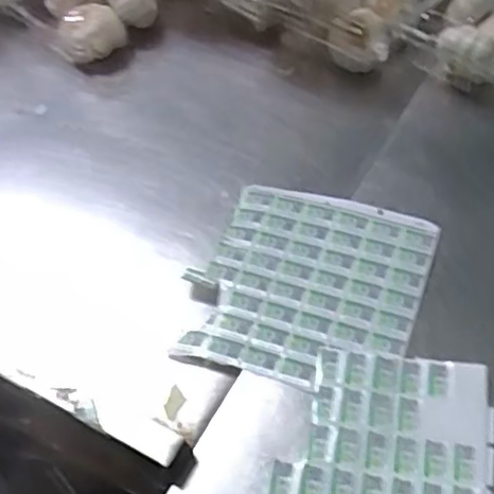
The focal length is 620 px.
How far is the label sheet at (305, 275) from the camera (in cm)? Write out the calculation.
Opposite edges: (187, 274), (414, 325)
Physical size ≈ 18.3 cm
Size in pixels = √((414 - 187)² + (325 - 274)²) = 233 px
Depth = focal length · physical size / size in pixels = 620 · 18.3 / 233 = 48.7 cm
